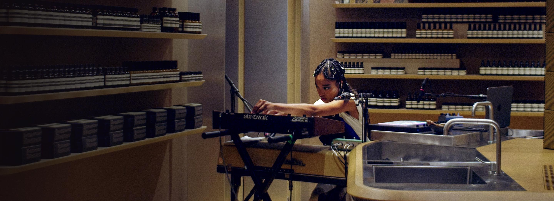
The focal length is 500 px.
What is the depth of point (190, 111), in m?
3.40
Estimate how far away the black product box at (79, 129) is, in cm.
256.1
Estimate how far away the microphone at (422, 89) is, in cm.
391.0
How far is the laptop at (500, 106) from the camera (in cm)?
354.9
